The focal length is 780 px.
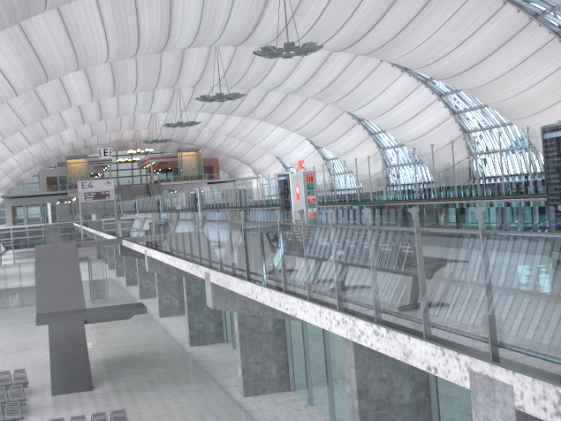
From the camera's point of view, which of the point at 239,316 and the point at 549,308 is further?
the point at 239,316

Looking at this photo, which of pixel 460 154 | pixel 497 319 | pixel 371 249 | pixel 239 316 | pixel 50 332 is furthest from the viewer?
pixel 50 332

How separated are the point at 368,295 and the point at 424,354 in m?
1.09

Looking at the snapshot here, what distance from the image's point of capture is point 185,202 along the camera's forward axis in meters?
53.3

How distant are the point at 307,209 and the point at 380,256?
12.9m

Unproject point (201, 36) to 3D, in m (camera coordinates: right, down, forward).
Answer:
(-5.08, -11.22, 50.16)

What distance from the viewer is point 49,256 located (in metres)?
30.8

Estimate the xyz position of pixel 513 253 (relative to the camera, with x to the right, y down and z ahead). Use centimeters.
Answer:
(147, 27, 505)

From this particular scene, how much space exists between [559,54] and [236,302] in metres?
43.9

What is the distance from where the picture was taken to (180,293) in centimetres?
4473

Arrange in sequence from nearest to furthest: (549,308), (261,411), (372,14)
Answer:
(549,308) < (261,411) < (372,14)

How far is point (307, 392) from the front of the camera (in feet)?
78.4

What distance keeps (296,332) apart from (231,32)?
30075 mm

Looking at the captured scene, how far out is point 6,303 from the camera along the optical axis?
51.0 m

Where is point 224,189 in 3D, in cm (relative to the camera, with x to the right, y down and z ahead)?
(-296, -110, 4138)

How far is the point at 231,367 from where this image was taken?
29.9m

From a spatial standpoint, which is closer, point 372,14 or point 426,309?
point 426,309

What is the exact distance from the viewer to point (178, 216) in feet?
57.9

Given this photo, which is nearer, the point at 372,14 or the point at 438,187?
the point at 438,187

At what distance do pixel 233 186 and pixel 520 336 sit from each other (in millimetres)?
34601

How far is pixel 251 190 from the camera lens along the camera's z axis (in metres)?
36.1

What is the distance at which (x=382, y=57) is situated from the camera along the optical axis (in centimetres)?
5674

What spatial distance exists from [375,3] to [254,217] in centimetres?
4037
